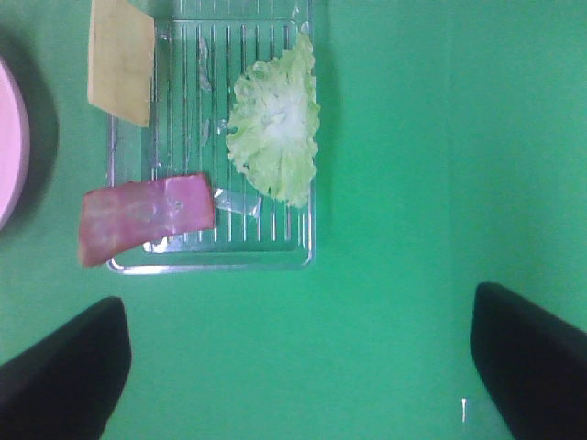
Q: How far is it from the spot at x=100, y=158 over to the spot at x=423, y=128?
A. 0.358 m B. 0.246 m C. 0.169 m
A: B. 0.246 m
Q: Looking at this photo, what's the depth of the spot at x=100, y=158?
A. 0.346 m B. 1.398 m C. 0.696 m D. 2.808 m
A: A. 0.346 m
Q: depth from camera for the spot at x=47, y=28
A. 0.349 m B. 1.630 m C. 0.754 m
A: A. 0.349 m
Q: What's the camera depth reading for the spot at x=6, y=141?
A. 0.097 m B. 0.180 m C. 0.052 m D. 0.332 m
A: D. 0.332 m
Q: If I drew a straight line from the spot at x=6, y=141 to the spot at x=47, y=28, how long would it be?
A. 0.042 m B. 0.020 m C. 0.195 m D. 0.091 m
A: D. 0.091 m
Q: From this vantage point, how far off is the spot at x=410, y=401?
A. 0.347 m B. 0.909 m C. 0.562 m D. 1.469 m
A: A. 0.347 m
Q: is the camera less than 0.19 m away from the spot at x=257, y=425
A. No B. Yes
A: A. No
